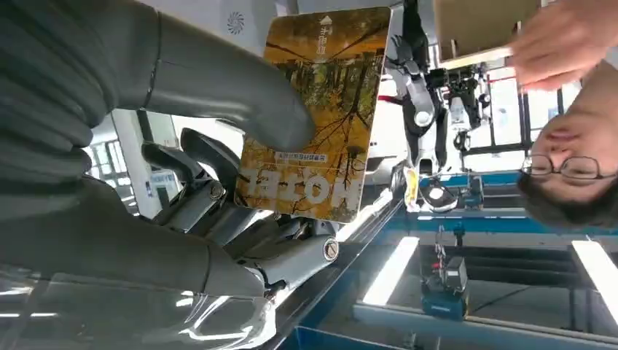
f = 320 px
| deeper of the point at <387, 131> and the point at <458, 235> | the point at <387, 131> |
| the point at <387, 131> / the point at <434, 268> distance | 4.5 meters |
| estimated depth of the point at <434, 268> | 2.2 meters |
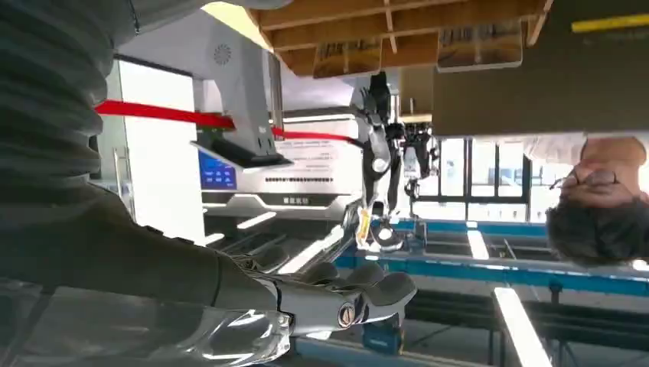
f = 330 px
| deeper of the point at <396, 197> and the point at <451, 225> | the point at <451, 225> |
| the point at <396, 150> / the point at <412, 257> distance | 2.6 meters |
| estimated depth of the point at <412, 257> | 4.3 meters |
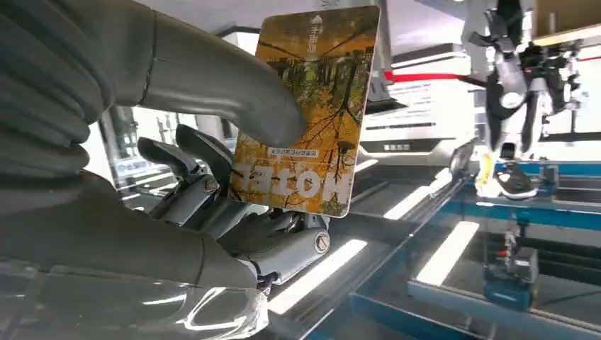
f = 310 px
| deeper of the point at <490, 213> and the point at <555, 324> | the point at <490, 213> |
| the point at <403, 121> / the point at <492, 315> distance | 5.0 meters |
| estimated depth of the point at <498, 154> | 1.7 meters |
